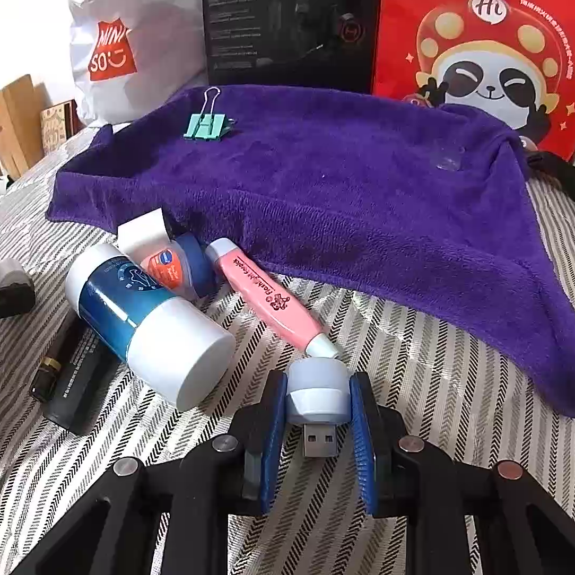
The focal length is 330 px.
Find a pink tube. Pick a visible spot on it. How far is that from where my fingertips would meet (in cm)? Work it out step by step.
Where the fingertips would meet: at (321, 388), depth ≈ 12.9 cm
Pink tube: at (280, 310), depth ≈ 13.7 cm
Forward = object depth - fingertip depth = 13.7 - 12.9 = 0.8 cm
Right of the fingertips ≈ -1.7 cm
Down from the fingertips ≈ -3.2 cm
Straight-line distance = √(forward² + right² + down²) = √(0.8² + (-1.7)² + (-3.2)²) = 3.7 cm
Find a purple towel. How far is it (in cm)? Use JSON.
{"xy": [401, 202], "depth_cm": 20.1}
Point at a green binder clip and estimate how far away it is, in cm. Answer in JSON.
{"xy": [204, 126], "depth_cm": 26.4}
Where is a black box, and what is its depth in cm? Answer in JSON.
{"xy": [278, 40], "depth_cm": 27.6}
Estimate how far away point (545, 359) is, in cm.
11.7
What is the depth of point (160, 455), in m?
0.106
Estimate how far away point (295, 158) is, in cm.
23.8
